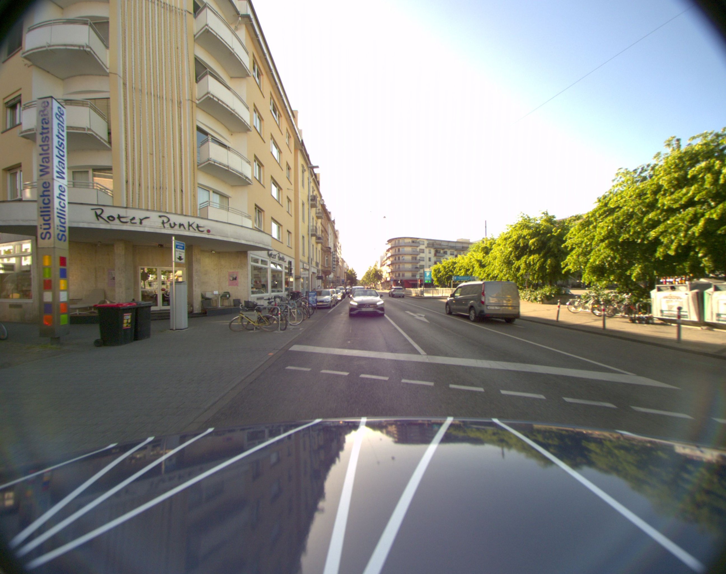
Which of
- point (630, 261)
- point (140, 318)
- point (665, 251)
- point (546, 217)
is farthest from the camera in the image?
point (546, 217)

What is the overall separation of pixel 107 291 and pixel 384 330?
1330 cm

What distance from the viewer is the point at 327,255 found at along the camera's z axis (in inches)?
1941

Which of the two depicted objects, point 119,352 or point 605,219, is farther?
point 605,219

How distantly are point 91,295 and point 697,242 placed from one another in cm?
2443

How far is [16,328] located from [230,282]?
7.78 meters

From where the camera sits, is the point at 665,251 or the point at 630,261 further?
the point at 630,261

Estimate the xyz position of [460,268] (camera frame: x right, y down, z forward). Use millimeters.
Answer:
(18763, -4144, 49706)

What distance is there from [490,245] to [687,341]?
28.3m

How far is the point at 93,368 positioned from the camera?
5.17 metres

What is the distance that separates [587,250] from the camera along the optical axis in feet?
46.1

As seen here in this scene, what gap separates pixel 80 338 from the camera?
26.3 feet

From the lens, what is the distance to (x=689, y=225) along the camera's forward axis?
9486 mm

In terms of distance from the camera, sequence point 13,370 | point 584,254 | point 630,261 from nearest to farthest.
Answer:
point 13,370 → point 630,261 → point 584,254

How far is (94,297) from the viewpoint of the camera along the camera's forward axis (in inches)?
460

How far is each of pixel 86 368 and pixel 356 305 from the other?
922 cm

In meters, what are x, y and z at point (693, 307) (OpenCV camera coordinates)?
(10.81, 0.59, 8.37)

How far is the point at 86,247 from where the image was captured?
38.4 feet

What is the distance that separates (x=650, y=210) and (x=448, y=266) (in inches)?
1735

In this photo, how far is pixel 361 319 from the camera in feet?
39.3

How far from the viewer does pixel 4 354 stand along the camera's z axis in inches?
241

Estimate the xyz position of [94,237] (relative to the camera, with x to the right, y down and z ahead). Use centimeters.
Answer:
(-1069, -207, 1011)

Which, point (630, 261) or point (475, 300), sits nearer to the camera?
point (475, 300)
